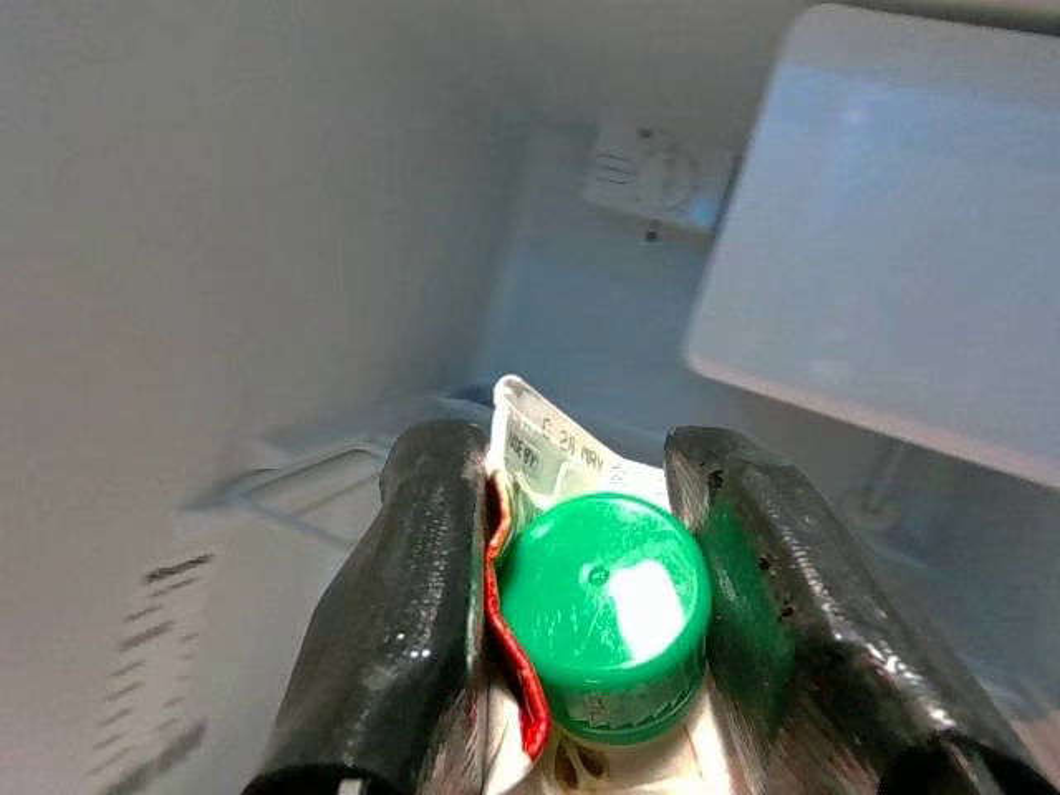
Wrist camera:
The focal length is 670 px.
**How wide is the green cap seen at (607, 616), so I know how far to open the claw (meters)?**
I'd put it at 0.023 meters.

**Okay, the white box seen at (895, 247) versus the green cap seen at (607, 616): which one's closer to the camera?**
It looks like the green cap is nearer.

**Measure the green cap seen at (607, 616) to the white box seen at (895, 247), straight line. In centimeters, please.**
Somewhere around 14.4 centimeters.

